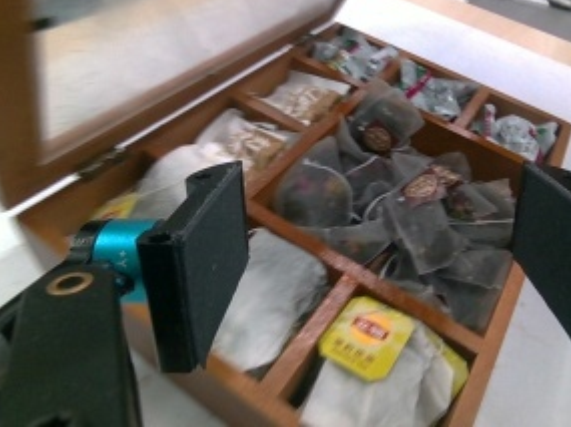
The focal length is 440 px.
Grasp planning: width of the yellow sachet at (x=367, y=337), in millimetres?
27 millimetres.
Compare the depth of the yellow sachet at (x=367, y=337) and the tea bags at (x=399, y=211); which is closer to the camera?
The yellow sachet.
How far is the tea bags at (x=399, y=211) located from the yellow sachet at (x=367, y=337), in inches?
2.5 inches.
